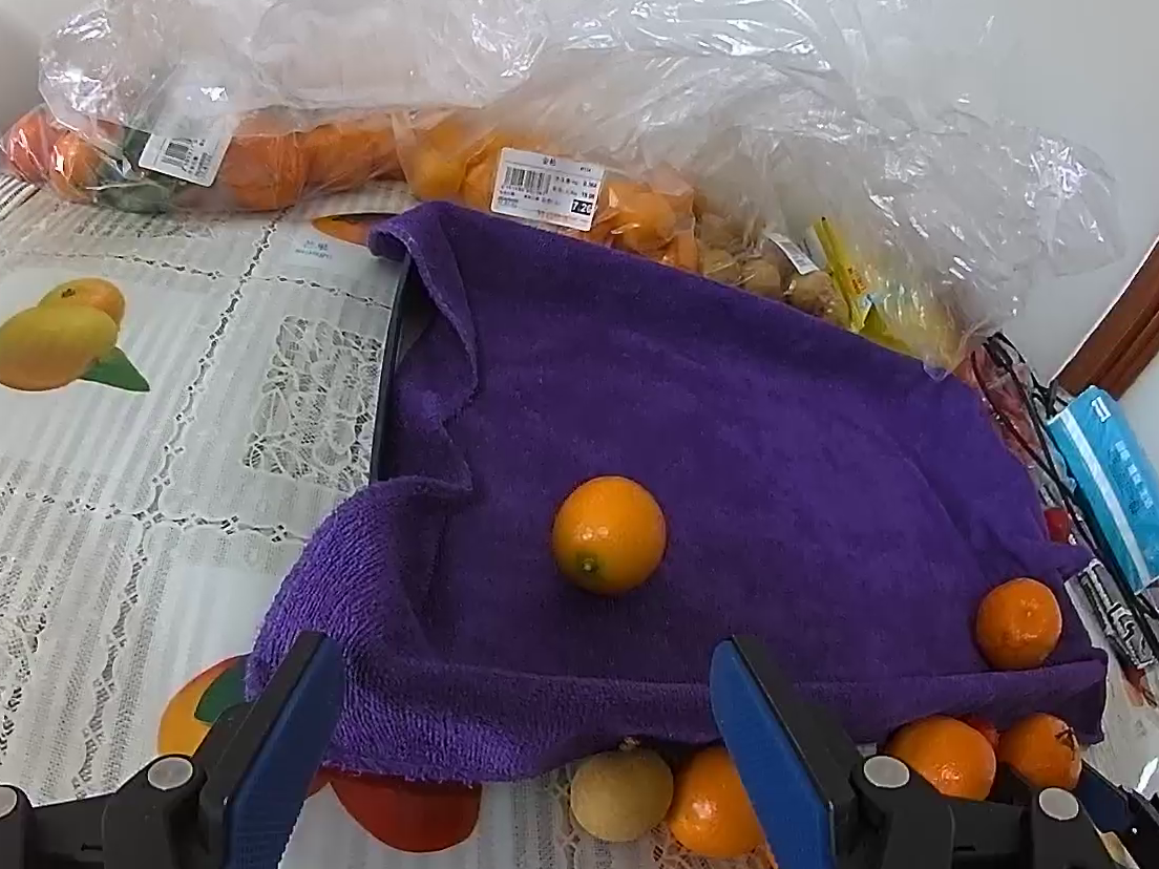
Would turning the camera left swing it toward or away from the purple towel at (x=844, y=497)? away from
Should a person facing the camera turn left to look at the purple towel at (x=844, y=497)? yes
